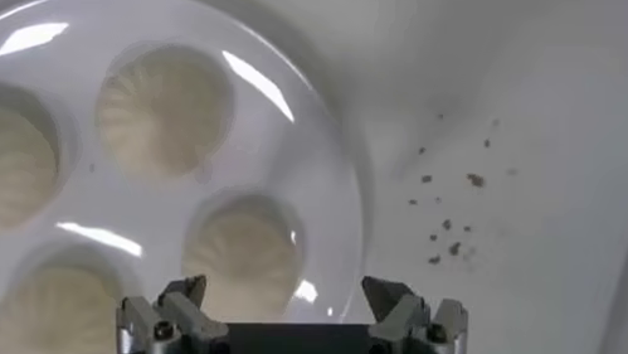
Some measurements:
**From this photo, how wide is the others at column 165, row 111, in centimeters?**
around 9.1 centimeters

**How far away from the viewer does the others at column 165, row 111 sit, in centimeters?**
around 27.1 centimeters

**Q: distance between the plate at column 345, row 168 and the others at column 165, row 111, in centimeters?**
around 12.8 centimeters

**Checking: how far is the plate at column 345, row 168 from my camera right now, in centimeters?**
around 28.6 centimeters

